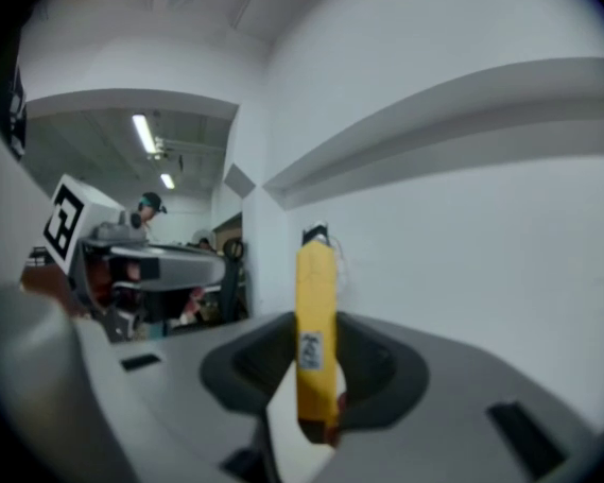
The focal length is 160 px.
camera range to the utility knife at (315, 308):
4 in.
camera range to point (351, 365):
3 in.
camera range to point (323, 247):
5 in.
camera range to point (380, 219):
18 in.
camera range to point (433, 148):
12 in.
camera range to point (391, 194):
17 in.
